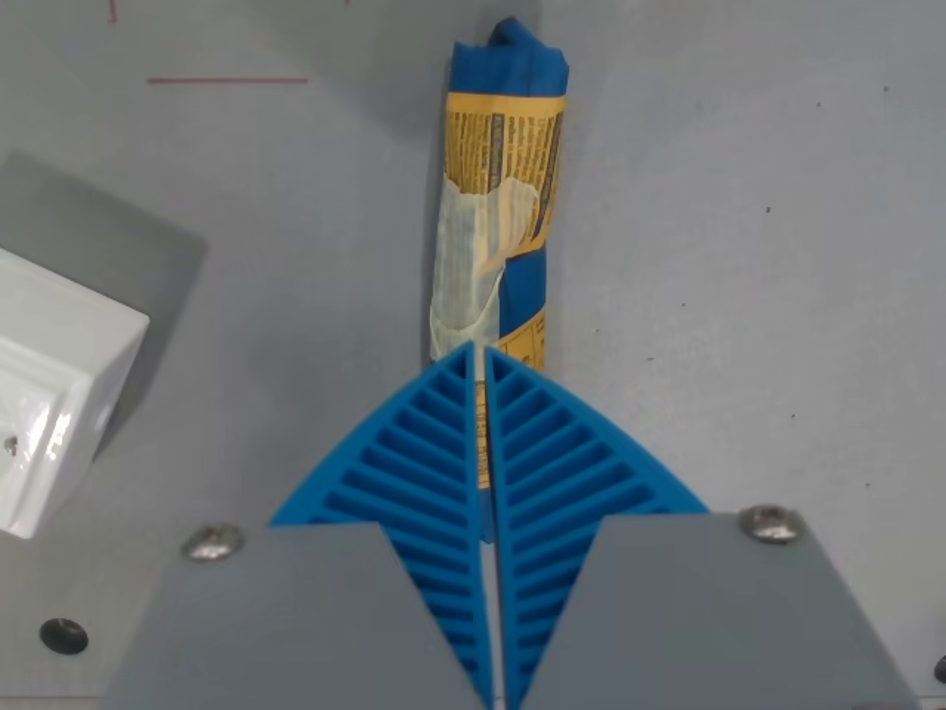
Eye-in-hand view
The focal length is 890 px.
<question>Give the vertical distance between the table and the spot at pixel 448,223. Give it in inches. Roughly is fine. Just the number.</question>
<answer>1</answer>
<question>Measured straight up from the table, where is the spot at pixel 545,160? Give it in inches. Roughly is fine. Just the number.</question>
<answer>1</answer>
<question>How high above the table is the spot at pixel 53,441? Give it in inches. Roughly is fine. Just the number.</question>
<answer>2</answer>
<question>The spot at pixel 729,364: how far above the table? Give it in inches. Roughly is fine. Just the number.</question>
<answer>0</answer>
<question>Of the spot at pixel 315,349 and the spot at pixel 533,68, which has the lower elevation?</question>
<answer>spot at pixel 315,349</answer>
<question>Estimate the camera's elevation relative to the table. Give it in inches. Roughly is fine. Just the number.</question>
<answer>11</answer>
